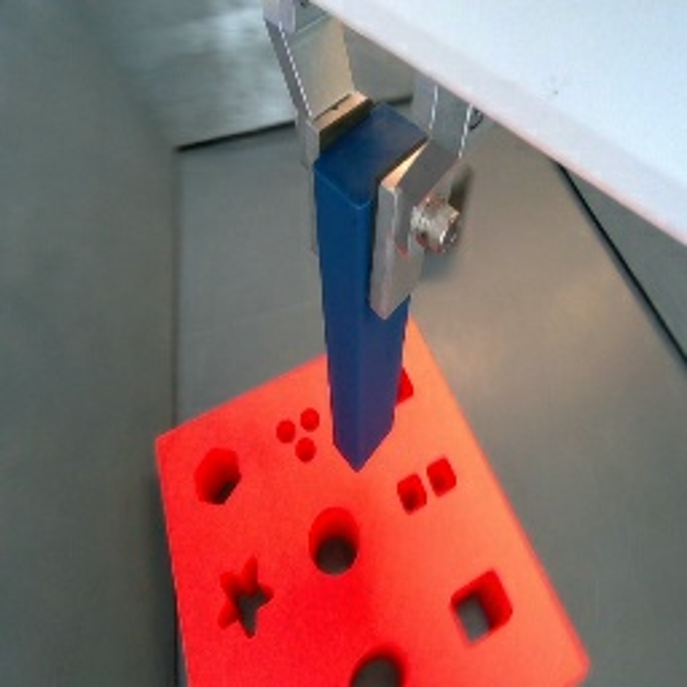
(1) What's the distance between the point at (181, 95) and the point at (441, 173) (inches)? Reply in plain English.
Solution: The point at (181, 95) and the point at (441, 173) sit about 22.4in from each other.
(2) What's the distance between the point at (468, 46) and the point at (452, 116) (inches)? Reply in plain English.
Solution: The point at (468, 46) and the point at (452, 116) sit about 0.9in from each other.
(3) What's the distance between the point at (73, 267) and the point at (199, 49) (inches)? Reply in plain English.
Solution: The point at (73, 267) and the point at (199, 49) sit about 12.6in from each other.
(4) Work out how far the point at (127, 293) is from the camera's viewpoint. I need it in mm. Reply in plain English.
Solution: The point at (127, 293) appears at a camera distance of 408mm.
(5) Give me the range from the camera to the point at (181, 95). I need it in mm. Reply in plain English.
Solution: Measured from the camera, the point at (181, 95) is 571mm away.
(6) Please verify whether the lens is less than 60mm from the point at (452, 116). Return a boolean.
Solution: false
